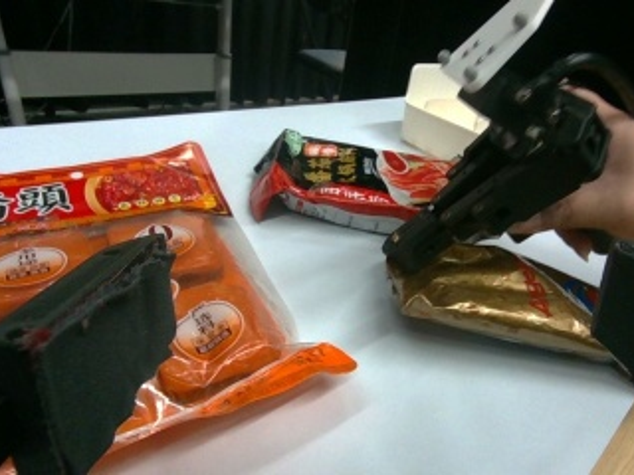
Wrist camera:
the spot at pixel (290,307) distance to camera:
10 in.
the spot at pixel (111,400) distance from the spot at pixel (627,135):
11 in.
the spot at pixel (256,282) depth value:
11 in.
